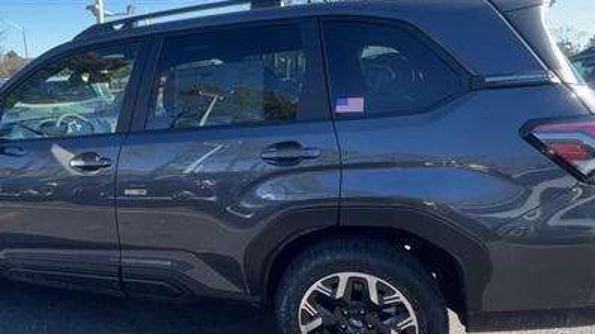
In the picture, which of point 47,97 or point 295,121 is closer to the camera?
point 295,121

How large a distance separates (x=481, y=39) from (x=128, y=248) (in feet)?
6.80

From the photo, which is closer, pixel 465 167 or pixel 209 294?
pixel 465 167

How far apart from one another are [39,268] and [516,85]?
110 inches

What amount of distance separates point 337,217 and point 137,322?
5.48 ft

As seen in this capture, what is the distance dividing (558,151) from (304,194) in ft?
3.51

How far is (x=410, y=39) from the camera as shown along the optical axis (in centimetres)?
250

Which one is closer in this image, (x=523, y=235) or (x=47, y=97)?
(x=523, y=235)

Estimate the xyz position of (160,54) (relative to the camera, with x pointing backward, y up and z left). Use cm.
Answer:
(-283, 62, 76)

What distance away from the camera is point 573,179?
2302mm

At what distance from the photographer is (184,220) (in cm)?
269

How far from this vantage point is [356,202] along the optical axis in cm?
242

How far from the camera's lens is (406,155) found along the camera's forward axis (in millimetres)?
2366

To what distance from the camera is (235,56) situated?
8.97 feet

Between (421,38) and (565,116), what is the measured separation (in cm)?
69

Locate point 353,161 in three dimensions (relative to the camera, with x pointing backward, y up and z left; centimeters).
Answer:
(-241, 2, -25)

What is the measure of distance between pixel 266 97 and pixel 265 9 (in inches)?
19.2

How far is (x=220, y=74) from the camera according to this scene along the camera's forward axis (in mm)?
2743

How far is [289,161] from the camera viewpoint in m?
2.48

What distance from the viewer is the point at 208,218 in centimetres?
264

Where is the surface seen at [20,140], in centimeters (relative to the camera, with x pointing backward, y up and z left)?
(-302, 16, 169)
